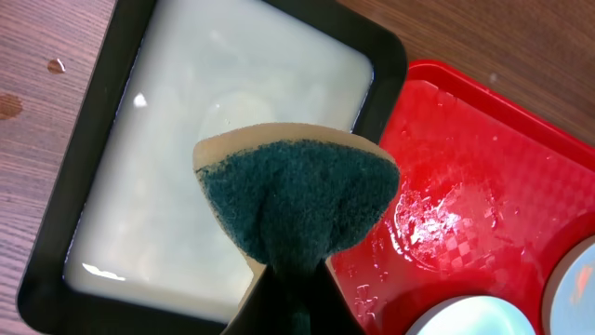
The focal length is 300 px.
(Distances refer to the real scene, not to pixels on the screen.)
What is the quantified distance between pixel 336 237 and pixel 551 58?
340 millimetres

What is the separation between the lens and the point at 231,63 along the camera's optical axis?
8.86 inches

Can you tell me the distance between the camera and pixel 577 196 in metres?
0.324

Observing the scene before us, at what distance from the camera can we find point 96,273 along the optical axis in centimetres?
22.6

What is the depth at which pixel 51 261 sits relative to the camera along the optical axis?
0.663 feet

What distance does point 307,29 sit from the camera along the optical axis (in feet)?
0.763

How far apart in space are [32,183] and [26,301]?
7.8 centimetres

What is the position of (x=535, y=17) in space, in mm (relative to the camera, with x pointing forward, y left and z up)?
(281, -223, 142)

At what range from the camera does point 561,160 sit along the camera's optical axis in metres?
0.311

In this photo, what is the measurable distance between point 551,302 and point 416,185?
223mm

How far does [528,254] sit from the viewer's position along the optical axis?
0.322 metres

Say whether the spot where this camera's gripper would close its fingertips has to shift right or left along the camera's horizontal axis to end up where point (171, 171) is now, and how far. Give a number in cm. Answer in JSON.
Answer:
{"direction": "left", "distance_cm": 9.5}

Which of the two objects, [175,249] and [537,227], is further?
[537,227]

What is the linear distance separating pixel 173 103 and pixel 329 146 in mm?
179

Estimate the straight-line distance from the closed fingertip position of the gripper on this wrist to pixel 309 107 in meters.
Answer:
0.169

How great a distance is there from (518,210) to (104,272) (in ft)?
1.262

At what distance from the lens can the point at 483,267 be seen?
31.2 cm

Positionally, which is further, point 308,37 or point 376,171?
point 308,37

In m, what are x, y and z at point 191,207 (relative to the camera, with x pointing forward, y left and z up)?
(0.236, 0.084, -0.030)

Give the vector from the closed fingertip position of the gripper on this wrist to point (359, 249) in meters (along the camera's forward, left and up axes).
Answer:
(0.180, -0.056, -0.041)

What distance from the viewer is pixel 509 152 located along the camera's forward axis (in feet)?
0.965

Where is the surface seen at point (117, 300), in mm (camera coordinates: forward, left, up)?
(231, 140, -102)

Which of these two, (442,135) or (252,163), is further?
(442,135)

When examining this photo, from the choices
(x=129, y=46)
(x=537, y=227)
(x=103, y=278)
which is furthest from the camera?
(x=537, y=227)

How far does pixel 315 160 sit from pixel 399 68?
17.3 cm

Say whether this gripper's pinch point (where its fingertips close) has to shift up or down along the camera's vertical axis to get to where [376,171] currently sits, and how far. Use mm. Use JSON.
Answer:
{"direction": "up", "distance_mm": 33}

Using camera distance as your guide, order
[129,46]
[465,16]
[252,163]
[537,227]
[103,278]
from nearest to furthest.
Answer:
[252,163] < [129,46] < [103,278] < [465,16] < [537,227]
